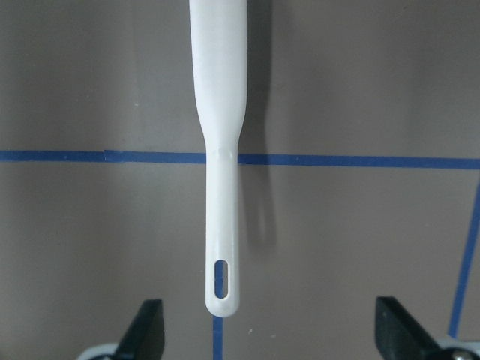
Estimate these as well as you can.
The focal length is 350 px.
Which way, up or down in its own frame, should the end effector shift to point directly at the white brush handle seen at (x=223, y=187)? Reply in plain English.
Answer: In the end effector's frame, the vertical direction toward the white brush handle seen at (x=223, y=187) is up.
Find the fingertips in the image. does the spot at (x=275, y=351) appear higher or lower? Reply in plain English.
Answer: In the image, the spot at (x=275, y=351) appears lower than the fingertips.
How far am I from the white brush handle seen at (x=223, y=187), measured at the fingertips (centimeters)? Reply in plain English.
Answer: The distance separating the white brush handle seen at (x=223, y=187) from the fingertips is 11.5 centimetres.
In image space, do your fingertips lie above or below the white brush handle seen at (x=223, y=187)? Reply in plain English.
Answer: In the image, the fingertips are below the white brush handle seen at (x=223, y=187).
